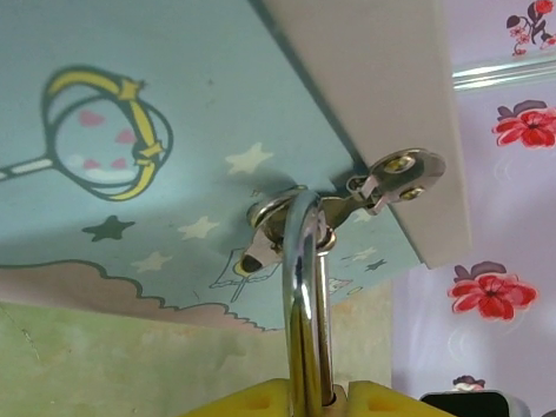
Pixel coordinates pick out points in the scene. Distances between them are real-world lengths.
A straight line from the spot at pixel (537,59) to the spot at pixel (554,160) would be 6.7 inches long.
The distance from the camera to the spot at pixel (468,134) is 29.2 inches.
Seen from the camera, the spot at pixel (540,280) lies at a depth of 24.5 inches.
